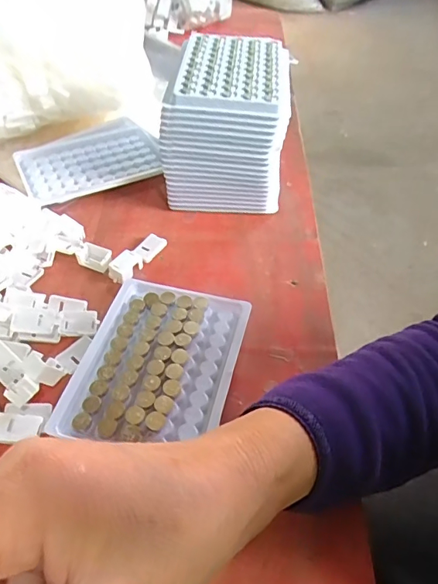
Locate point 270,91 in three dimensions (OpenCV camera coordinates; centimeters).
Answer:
(3.9, -15.1, 35.1)

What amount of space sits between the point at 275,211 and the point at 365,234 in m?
0.91

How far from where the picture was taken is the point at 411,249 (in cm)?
120.5

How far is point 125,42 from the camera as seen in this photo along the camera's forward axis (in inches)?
25.42

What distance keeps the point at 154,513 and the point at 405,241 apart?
122.3 cm

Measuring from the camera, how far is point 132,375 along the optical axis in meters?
0.29

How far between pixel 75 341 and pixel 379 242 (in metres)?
1.07

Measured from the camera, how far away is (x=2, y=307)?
1.028 feet

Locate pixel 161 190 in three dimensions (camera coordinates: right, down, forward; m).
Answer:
(-0.054, -0.095, 0.435)

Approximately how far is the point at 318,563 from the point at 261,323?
6.11 inches

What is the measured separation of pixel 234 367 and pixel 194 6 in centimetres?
64.8

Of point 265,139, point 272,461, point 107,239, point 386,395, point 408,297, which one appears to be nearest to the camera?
point 272,461

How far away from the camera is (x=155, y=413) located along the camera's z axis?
0.907 feet

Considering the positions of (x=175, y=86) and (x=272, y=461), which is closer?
(x=272, y=461)

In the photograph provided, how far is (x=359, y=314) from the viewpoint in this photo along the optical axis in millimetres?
1036

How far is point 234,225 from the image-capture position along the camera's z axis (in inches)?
16.14

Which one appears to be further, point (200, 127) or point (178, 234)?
point (178, 234)

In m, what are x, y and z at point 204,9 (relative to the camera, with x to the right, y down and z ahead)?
(-0.023, -0.446, 0.732)

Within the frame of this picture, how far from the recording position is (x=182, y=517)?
0.14 metres

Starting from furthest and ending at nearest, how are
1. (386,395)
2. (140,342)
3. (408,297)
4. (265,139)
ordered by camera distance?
1. (408,297)
2. (265,139)
3. (140,342)
4. (386,395)

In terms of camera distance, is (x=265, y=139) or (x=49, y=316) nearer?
(x=49, y=316)

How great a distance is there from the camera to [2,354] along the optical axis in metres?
0.29

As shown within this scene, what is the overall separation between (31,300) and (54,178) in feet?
0.49
